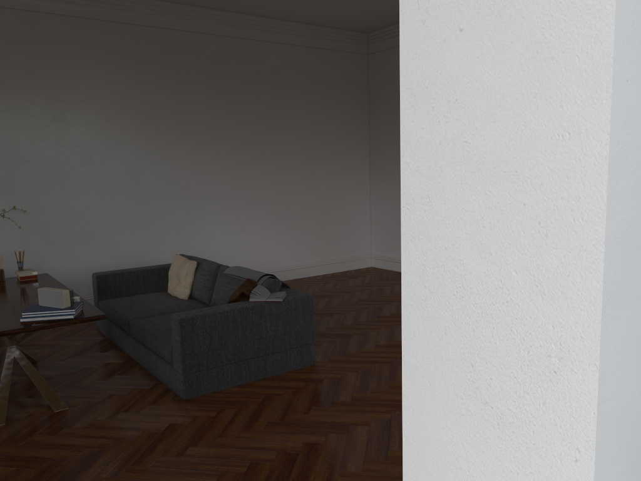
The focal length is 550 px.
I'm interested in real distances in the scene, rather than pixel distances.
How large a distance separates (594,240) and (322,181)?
8650mm

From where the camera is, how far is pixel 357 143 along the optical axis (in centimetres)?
949

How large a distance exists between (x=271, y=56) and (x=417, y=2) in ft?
26.6

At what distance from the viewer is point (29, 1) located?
253 inches

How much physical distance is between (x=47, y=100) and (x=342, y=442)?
554 centimetres

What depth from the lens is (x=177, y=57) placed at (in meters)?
7.53

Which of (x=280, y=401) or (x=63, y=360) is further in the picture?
(x=63, y=360)

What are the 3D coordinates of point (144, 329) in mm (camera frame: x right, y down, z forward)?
(-1570, 684, 4963)

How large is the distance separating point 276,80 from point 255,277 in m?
4.42

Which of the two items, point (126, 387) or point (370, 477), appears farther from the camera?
point (126, 387)

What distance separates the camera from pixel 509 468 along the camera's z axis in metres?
0.70

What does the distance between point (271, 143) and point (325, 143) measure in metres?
1.02

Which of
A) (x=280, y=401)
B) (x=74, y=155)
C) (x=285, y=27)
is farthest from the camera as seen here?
(x=285, y=27)

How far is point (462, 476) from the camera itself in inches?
30.0

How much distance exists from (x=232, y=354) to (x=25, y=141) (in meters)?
4.09

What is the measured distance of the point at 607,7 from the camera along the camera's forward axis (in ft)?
1.77

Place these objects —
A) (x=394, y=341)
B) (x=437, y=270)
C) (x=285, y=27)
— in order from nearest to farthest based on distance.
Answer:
(x=437, y=270)
(x=394, y=341)
(x=285, y=27)

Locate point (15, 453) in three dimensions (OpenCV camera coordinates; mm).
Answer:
(-1920, 1268, 3499)

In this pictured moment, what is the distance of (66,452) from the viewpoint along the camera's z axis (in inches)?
138

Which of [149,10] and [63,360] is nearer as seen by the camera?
[63,360]

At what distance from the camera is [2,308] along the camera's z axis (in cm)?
419

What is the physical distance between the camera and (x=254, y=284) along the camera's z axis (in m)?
4.97

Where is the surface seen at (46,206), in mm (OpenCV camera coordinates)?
(-3344, -565, 6777)
